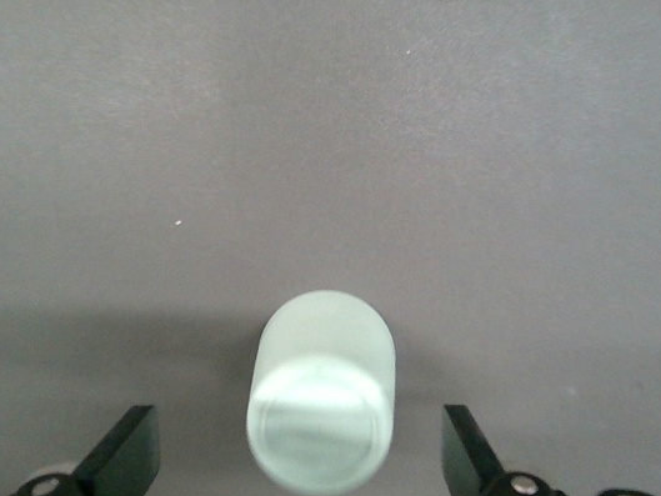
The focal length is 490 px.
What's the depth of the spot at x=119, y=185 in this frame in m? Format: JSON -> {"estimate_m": 0.259}
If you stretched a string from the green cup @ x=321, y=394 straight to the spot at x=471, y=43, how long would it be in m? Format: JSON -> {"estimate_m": 0.193}
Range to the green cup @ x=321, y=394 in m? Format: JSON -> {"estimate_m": 0.175}
